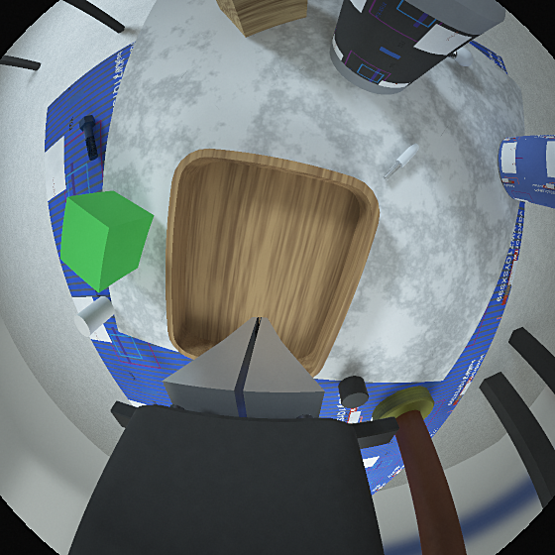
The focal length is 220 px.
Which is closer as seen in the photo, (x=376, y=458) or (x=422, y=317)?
(x=422, y=317)

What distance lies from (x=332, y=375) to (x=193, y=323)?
0.490 feet

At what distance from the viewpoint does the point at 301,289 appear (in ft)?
0.562

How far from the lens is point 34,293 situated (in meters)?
1.032

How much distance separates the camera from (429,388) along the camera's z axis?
22.3cm

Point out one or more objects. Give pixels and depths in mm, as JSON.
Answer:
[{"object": "plug", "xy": [402, 161], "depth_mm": 124}, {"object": "cylinder", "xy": [353, 391], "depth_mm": 189}, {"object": "block", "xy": [103, 237], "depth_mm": 109}, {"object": "bolt", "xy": [89, 136], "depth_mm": 120}, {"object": "tray", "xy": [264, 251], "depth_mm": 161}]

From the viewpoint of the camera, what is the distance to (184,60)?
0.105 m

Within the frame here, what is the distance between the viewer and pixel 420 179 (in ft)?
0.439

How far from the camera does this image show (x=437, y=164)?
0.415 feet

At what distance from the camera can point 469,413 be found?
4.166ft

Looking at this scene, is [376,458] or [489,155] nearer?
[489,155]

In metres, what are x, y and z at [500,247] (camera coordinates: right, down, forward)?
(0.236, -0.032, 0.144)

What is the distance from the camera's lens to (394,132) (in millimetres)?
122

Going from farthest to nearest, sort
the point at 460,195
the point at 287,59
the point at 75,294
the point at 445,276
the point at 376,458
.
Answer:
1. the point at 376,458
2. the point at 75,294
3. the point at 445,276
4. the point at 460,195
5. the point at 287,59

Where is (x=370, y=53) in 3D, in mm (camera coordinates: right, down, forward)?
(52, -126, 68)

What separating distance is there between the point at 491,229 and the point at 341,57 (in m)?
0.201

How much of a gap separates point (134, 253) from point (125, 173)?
72 mm

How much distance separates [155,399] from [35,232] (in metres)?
1.673
